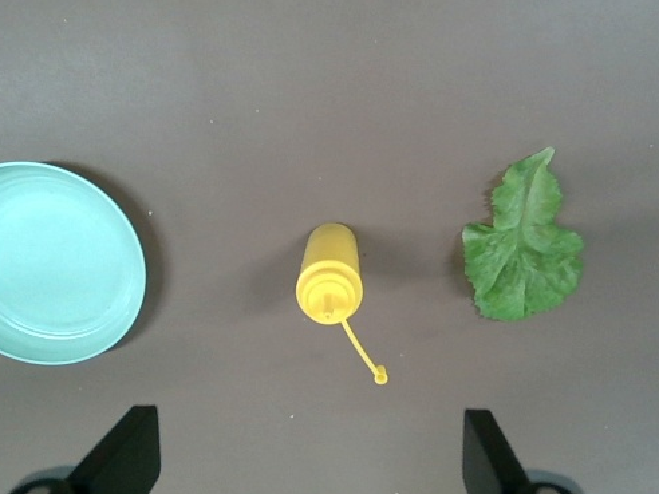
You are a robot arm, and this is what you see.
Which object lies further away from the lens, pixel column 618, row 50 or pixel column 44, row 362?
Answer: Pixel column 44, row 362.
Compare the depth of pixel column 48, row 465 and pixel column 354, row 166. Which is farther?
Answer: Pixel column 48, row 465.
